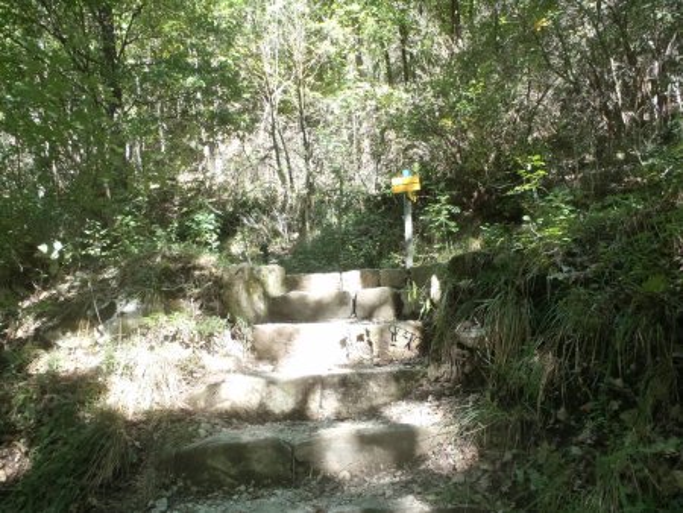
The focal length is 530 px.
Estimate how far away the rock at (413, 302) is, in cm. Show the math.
Endpoints: (410, 289), (410, 319)
True size: about 25.1 cm
Size in the image = 319 - 289 = 30 px
Distance = focal length * true size / size in the image = 530 * 25.1 / 30 = 443.4 cm
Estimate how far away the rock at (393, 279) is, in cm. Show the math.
Endpoints: (379, 275), (408, 275)
True size: about 27.5 cm
Size in the image = 408 - 379 = 29 px
Distance = focal length * true size / size in the image = 530 * 27.5 / 29 = 502.6 cm
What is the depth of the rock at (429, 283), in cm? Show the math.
Endpoints: (435, 263), (435, 304)
True size: about 32.0 cm
Size in the image = 304 - 263 = 41 px
Distance = focal length * true size / size in the image = 530 * 32.0 / 41 = 413.7 cm
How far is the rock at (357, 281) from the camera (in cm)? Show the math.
Endpoints: (341, 283), (379, 278)
True size: about 38.7 cm
Size in the image = sqrt((379 - 341)^2 + (283 - 278)^2) = 38 px
Distance = focal length * true size / size in the image = 530 * 38.7 / 38 = 539.8 cm
